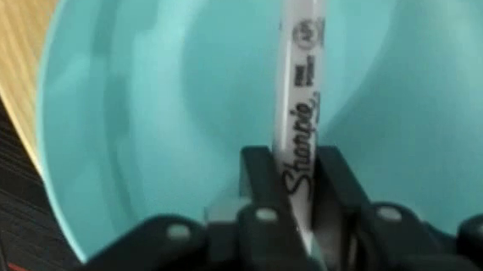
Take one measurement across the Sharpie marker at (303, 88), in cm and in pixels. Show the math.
Real size: about 1.0 cm
Endpoints: (278, 87), (319, 89)
Size in the image = sqrt((319 - 278)^2 + (89 - 87)^2) = 41 px
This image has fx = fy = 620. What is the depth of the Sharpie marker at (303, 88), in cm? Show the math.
Depth = focal length * real size / size in the image = 620 * 1.0 / 41 = 15.1 cm
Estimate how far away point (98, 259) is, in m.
0.111
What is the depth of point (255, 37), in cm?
21.8
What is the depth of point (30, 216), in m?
1.096
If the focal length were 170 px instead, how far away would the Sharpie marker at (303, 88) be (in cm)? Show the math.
Depth = focal length * real size / size in the image = 170 * 1.0 / 41 = 4.1 cm
